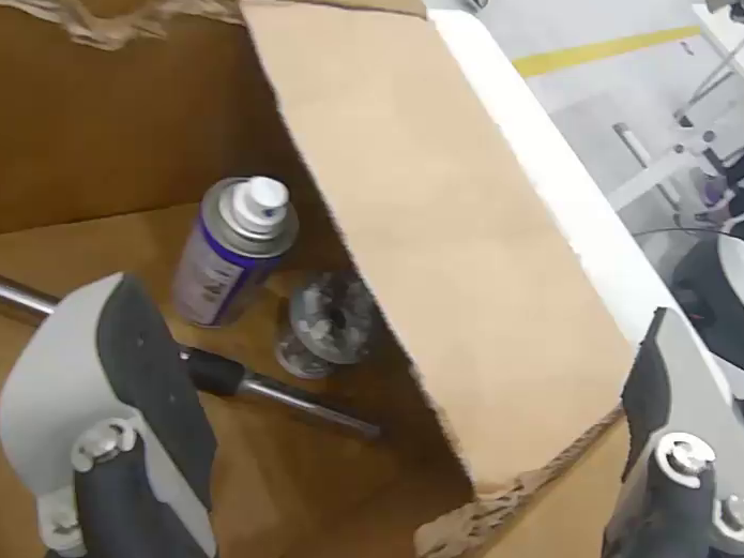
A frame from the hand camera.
For the spray can, the width is four centimetres.
Of the metal rod and the spray can, nearest the camera position is the spray can.
